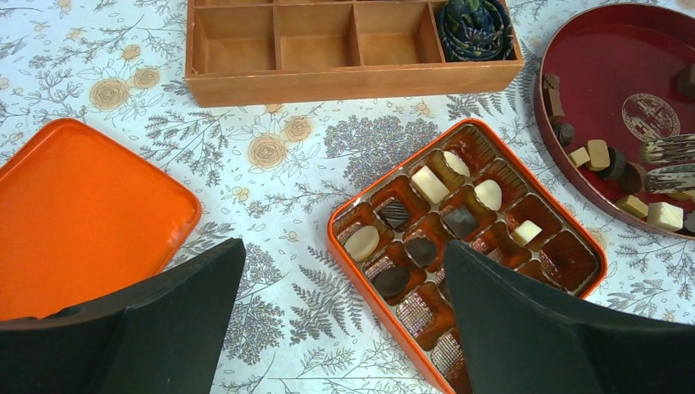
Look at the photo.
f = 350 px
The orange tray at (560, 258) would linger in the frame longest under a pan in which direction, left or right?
Right.
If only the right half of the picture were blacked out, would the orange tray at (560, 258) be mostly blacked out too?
Yes.
